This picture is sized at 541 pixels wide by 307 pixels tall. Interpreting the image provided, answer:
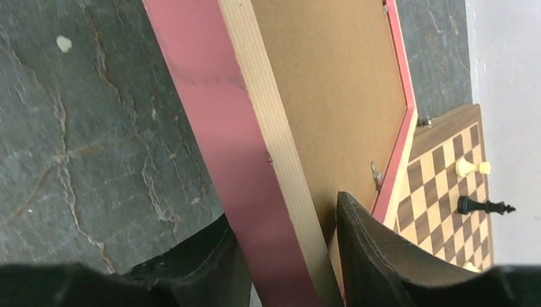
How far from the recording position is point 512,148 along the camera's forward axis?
537mm

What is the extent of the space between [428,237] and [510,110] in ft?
0.967

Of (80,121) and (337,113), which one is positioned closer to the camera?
(337,113)

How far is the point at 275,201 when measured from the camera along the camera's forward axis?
0.093m

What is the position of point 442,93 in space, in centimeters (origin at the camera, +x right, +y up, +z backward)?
(23.5, 8.2, -46.7)

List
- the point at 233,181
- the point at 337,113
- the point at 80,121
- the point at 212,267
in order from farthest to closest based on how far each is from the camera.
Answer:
1. the point at 80,121
2. the point at 337,113
3. the point at 233,181
4. the point at 212,267

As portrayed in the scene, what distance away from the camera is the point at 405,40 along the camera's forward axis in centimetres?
40.4

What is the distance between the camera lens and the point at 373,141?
0.717 feet

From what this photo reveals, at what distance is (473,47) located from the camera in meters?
0.542

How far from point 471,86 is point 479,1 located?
5.15 inches

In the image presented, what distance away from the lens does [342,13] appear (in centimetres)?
20.2

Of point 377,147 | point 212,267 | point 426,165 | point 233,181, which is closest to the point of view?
point 212,267

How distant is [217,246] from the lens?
8.9cm

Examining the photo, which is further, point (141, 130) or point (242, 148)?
point (141, 130)

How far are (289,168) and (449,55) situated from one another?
486 millimetres

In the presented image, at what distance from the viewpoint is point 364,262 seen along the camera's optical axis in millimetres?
83

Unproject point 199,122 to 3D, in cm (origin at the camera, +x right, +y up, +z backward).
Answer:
(-1.7, 0.8, -9.0)

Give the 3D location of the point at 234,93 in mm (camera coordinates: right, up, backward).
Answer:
(-8, 14, -85)

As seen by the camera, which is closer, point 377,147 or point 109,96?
point 109,96

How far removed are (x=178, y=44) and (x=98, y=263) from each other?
15.5 cm

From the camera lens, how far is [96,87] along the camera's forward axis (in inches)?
7.67

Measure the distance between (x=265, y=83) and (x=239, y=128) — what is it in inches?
0.51

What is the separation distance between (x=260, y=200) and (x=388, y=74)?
0.795 ft
